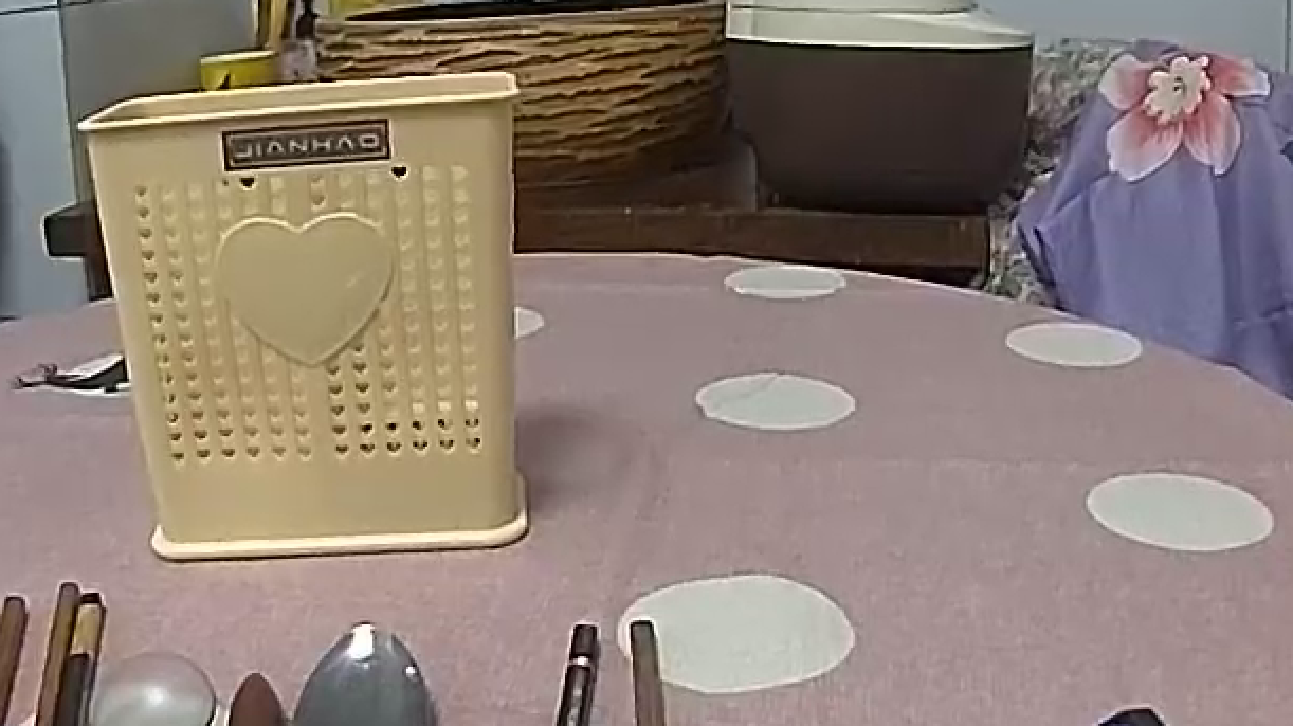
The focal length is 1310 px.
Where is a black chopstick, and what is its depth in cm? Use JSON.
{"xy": [580, 655], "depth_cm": 36.9}
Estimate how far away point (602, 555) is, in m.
0.442
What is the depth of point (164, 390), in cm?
43.1
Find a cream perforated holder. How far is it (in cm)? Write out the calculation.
Position in the image: (310, 255)
Endpoints: (122, 330), (513, 308)
Apparent span = √((513 − 122)² + (330 − 308)²) = 392 px
Actual span ≈ 13.2 cm
Depth = focal length × actual span ÷ apparent span = 1310 × 13.2 ÷ 392 = 44.1 cm
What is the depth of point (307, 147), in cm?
40.4
